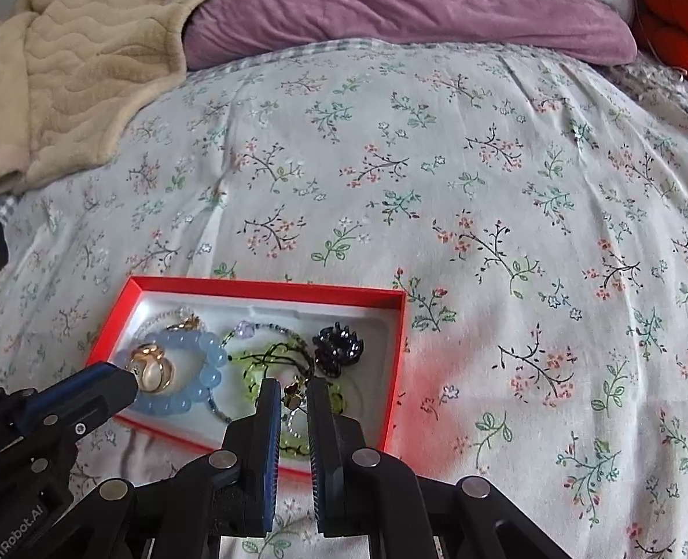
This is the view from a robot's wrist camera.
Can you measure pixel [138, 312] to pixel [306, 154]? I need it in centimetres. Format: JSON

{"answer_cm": 20.8}

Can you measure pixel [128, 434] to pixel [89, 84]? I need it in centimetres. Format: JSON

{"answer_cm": 61.6}

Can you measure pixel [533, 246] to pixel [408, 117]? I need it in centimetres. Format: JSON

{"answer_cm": 17.1}

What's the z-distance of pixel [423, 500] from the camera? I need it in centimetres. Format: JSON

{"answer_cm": 6.4}

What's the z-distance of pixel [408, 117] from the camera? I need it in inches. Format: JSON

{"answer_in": 12.4}

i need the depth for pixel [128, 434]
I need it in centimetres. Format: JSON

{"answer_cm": 19.4}

